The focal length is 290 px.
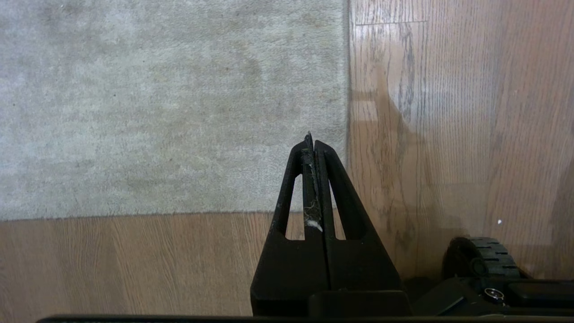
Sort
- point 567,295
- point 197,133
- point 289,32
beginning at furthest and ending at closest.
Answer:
point 197,133 > point 289,32 > point 567,295

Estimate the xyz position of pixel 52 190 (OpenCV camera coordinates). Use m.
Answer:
(-0.480, 0.047, 0.592)

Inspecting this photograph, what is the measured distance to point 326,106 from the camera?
527mm

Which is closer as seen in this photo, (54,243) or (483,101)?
(483,101)

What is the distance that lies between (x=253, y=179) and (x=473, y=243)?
0.411 m

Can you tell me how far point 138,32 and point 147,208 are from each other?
33.6cm

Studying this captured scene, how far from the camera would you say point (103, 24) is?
518 mm

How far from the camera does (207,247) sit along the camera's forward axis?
1.997 ft

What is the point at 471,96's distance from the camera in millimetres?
527

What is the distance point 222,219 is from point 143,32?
0.381 m

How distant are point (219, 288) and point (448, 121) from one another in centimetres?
57.8

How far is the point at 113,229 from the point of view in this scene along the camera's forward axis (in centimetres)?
61.0

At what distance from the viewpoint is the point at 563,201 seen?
55.9cm

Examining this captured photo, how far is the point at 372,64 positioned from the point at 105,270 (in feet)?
2.302

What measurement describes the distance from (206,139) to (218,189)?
0.100 m

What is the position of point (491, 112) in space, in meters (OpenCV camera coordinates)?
(0.386, -0.103, 0.531)

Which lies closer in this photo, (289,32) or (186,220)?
(289,32)

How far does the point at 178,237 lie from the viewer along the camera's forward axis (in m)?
0.608

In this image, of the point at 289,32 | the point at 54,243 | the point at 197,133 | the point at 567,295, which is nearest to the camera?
the point at 567,295

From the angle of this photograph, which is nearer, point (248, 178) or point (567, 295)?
point (567, 295)

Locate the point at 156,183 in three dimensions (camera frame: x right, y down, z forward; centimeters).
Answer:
(-25.7, 3.3, 57.7)

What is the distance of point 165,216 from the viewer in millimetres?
597

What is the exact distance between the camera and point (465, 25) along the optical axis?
50.4cm
